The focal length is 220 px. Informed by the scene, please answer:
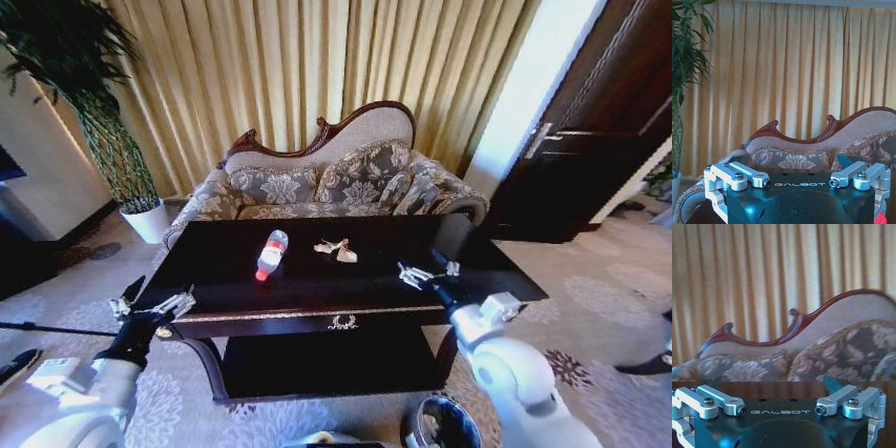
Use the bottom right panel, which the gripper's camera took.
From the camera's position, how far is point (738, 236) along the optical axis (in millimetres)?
2218

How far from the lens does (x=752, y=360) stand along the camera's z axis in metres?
1.617

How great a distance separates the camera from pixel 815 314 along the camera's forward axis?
176.0 cm

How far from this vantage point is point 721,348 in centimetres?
177.5

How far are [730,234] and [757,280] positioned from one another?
580 mm

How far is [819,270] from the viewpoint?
216.5cm

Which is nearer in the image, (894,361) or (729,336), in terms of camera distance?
(894,361)

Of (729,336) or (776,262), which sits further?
(776,262)

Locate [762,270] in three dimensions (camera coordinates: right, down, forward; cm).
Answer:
(-22.8, -69.4, 224.7)

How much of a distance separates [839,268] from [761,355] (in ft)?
3.993

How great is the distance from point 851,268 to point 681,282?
1.850 m

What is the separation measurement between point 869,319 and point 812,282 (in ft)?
2.883

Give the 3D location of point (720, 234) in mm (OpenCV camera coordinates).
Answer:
(-682, -1104, 2233)

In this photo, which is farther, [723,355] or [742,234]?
[742,234]

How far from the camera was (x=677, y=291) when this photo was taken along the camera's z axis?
2376 mm

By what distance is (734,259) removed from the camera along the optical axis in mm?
2258

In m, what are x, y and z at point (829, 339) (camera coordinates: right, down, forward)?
(0.308, 0.021, 1.507)

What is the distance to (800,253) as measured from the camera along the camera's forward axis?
2.182 metres

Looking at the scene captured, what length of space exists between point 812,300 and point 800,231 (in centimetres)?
70.2

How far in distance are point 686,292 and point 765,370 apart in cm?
147.9

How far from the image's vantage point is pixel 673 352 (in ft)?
8.171

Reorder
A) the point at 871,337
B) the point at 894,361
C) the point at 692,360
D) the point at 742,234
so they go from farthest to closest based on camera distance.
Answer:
the point at 742,234 → the point at 692,360 → the point at 871,337 → the point at 894,361

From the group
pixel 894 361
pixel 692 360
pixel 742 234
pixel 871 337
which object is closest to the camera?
pixel 894 361
